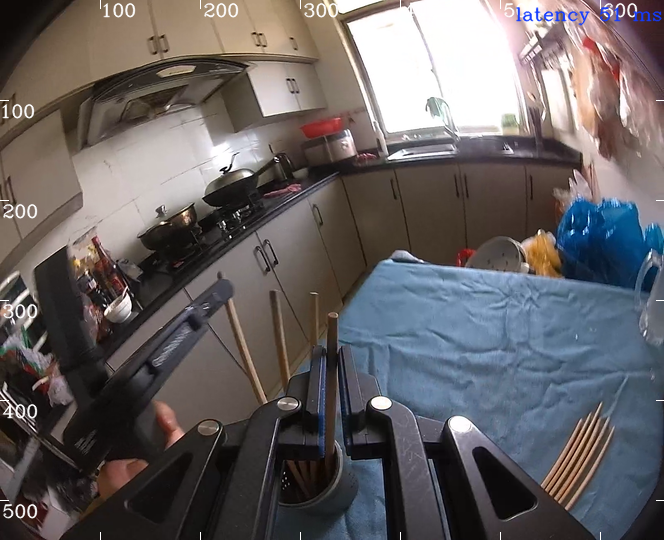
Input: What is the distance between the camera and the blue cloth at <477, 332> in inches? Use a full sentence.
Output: In camera coordinates, the blue cloth at <477, 332> has a depth of 13.1 inches.
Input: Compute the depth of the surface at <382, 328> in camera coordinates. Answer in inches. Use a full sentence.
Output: The surface at <382, 328> is at a depth of 15.9 inches.
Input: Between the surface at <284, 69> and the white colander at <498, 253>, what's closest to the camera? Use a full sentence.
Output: Between the surface at <284, 69> and the white colander at <498, 253>, the one that comes first in depth is the white colander at <498, 253>.
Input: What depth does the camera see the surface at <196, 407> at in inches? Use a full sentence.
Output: The depth at the surface at <196, 407> is 32.8 inches.
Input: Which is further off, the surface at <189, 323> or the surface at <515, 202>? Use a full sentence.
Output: Of the surface at <189, 323> and the surface at <515, 202>, the one sitting further away is the surface at <515, 202>.
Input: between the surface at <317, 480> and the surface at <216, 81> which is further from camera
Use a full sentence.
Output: Between the surface at <216, 81> and the surface at <317, 480>, the one that lies farther from the camera is the surface at <216, 81>.
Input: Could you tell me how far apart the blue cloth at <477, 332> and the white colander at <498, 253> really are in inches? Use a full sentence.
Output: From the blue cloth at <477, 332> to the white colander at <498, 253> it is 20.1 inches.
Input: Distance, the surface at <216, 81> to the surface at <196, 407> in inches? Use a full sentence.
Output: The distance separating the surface at <216, 81> and the surface at <196, 407> is roughly 60.1 inches.
